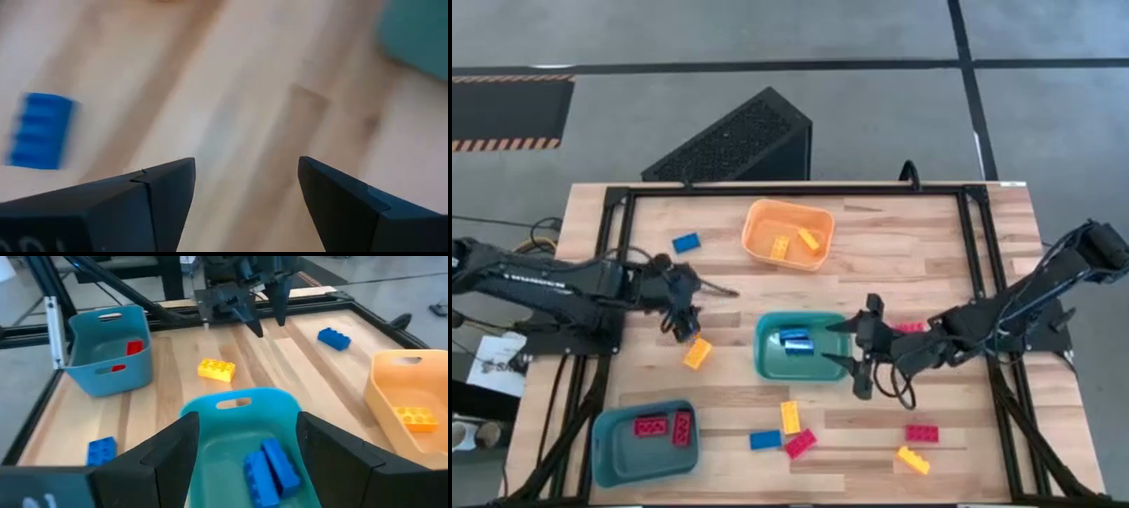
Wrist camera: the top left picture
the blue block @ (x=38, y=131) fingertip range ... 8 inches.
